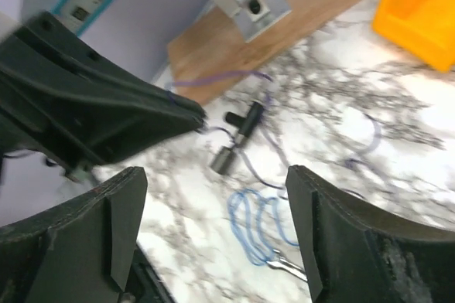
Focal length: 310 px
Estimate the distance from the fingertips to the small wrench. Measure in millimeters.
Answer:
~289 mm
